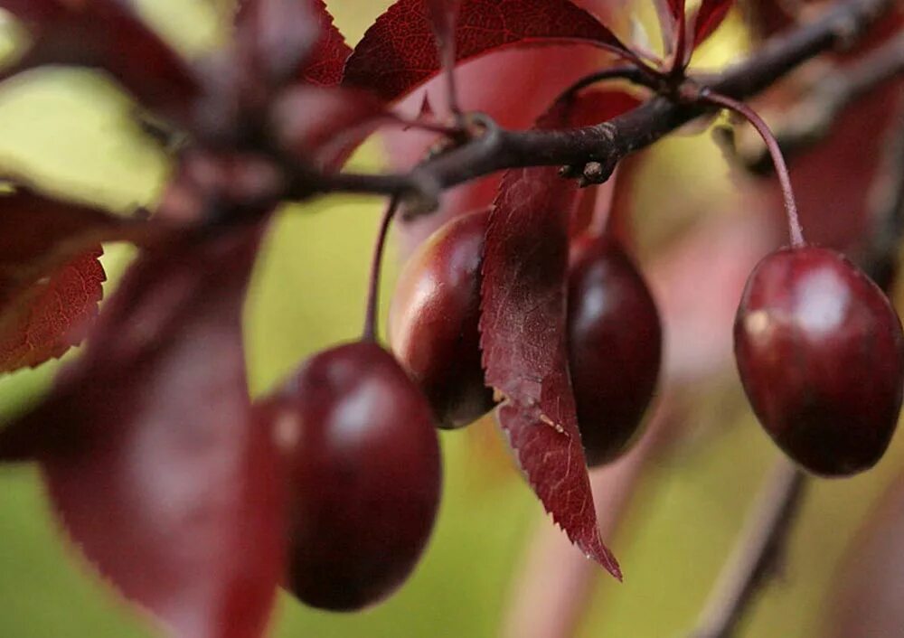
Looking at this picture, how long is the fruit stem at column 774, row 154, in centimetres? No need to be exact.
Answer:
Roughly 2 centimetres.
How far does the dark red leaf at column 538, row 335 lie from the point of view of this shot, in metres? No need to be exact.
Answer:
Roughly 0.21 metres.
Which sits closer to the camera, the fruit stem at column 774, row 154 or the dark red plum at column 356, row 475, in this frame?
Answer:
The dark red plum.
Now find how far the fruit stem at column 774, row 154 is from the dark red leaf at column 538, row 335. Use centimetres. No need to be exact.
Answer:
Roughly 3 centimetres.
